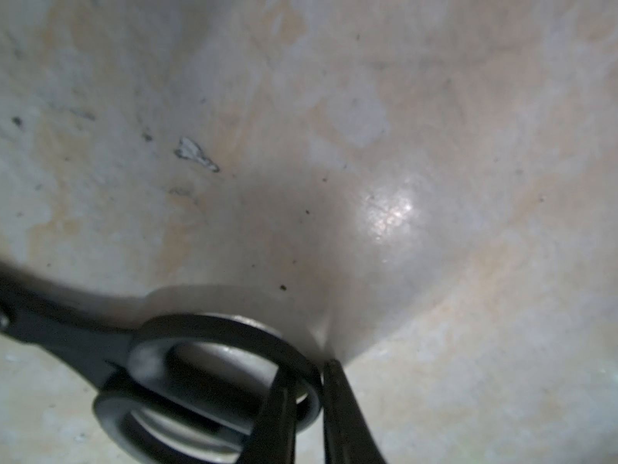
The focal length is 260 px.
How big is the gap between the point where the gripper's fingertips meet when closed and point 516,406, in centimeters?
9.2

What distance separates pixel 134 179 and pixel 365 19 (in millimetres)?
60

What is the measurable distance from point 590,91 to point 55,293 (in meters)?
0.142

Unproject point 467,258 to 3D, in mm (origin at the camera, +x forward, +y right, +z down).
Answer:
(79, 46, 7)

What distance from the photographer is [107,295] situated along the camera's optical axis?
6.9cm

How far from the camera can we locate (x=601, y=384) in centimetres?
11.2

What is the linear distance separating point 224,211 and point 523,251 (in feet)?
0.283

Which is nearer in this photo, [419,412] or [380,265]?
[380,265]

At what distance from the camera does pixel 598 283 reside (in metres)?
0.088

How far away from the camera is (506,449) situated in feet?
0.405

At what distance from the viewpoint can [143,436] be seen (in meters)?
0.095

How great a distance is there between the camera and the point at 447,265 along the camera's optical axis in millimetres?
79

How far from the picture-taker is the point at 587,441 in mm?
128

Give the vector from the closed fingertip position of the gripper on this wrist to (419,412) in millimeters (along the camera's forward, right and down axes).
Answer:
(10, 47, 17)

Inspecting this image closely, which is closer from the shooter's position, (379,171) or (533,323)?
(379,171)

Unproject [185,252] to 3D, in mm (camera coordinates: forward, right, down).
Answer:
(67, -33, 5)

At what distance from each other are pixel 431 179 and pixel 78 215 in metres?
0.088

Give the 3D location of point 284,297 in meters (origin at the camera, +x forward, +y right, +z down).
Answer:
(0.075, -0.007, 0.017)

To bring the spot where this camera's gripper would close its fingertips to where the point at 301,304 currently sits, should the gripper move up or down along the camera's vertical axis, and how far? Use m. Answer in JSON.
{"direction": "up", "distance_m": 0.030}

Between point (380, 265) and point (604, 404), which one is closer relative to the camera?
point (380, 265)

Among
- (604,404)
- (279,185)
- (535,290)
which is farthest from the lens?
(604,404)

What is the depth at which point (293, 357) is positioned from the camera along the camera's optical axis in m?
0.079

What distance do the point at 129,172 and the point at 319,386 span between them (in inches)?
3.00

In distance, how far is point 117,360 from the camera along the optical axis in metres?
0.077

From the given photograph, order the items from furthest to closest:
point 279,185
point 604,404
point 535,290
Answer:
1. point 604,404
2. point 535,290
3. point 279,185

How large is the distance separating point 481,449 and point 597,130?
127mm

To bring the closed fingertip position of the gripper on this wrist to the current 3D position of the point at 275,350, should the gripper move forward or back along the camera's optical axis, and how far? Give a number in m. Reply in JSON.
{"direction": "back", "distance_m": 0.019}
